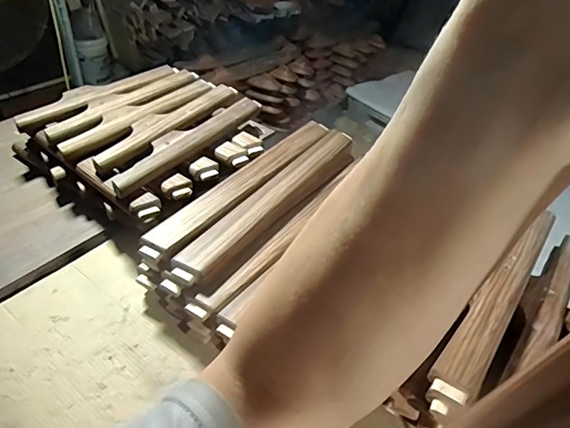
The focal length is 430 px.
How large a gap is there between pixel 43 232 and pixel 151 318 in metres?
0.426

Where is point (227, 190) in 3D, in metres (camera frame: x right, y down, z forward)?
(-0.137, -0.056, 1.021)

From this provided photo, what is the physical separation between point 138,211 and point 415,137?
0.977 metres

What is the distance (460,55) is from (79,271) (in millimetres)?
1097

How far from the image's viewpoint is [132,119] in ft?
4.162

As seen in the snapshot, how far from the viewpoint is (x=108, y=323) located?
3.103 ft

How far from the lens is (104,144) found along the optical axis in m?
1.187

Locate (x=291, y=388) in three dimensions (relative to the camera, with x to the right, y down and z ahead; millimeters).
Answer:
(3, 86, 211)

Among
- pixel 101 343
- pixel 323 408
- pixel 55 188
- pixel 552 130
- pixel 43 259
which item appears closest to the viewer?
pixel 552 130

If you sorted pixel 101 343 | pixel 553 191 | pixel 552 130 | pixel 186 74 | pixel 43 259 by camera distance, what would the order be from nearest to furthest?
pixel 552 130 → pixel 553 191 → pixel 101 343 → pixel 43 259 → pixel 186 74

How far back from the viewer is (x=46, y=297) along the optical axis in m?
0.980

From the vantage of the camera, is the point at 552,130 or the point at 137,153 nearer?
the point at 552,130

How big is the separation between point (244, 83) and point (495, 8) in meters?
2.784

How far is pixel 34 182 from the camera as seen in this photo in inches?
50.26

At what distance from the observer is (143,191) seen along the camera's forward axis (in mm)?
1050

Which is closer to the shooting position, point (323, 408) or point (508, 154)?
point (508, 154)

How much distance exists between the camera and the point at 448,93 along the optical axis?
0.442 feet

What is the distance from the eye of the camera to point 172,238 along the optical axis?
3.114ft

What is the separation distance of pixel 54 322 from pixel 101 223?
291mm

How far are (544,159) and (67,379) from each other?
938 mm

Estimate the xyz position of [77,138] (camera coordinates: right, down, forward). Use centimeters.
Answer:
(-56.5, -20.5, 117.3)

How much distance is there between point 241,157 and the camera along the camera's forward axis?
4.036ft

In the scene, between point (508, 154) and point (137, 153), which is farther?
point (137, 153)
